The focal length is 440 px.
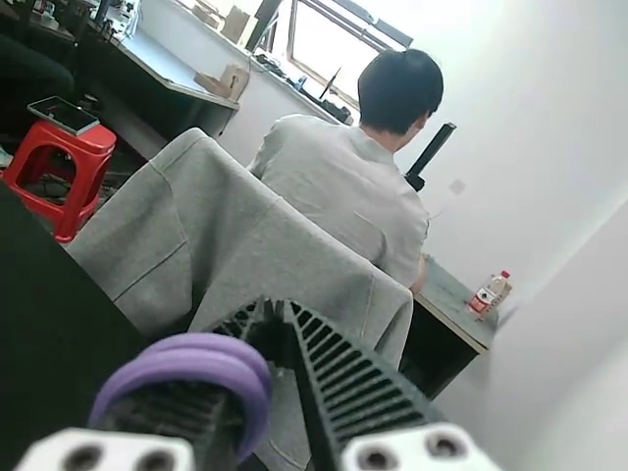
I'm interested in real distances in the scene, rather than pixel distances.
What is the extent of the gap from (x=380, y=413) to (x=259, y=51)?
9.023 ft

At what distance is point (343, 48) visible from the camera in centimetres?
234.3

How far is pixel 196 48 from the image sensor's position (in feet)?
8.93

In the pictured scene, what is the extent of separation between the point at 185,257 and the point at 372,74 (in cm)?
56.8

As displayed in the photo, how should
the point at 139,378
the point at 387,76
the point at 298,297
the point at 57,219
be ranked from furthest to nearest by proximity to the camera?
the point at 57,219 → the point at 387,76 → the point at 298,297 → the point at 139,378

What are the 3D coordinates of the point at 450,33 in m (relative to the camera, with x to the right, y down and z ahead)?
(0.602, -0.939, 2.062)

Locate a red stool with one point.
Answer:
(58, 146)

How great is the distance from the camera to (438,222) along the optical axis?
2100 millimetres

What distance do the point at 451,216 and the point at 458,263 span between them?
0.730 ft

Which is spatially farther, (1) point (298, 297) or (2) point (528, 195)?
(2) point (528, 195)

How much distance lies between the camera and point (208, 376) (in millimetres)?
91

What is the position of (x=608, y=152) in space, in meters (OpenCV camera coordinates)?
(1.165, -0.338, 1.796)

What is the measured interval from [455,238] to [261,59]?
4.925ft

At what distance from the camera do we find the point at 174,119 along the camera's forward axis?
2.52 meters

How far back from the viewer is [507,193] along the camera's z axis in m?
1.97

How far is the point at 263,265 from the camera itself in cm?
66.8

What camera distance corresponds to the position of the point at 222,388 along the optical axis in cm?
9.3

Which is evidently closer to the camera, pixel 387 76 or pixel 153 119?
pixel 387 76
